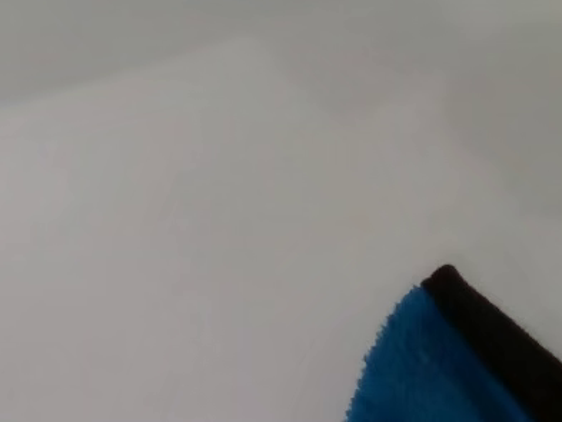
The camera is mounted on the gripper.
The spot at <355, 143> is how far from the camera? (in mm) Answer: 233mm.
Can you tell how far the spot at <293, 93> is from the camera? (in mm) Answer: 243mm.
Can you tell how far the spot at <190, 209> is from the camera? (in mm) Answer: 229mm.
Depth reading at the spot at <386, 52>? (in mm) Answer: 244mm.
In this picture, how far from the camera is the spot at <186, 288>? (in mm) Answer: 219mm.
